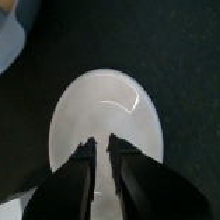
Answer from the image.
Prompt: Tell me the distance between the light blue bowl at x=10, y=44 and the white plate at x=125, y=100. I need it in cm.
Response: 10.1 cm

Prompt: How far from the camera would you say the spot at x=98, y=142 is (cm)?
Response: 20.2 cm

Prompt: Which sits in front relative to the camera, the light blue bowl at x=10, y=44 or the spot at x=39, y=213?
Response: the spot at x=39, y=213

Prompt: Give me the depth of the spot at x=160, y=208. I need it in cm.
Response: 7.4 cm

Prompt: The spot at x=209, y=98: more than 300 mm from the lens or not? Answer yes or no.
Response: no

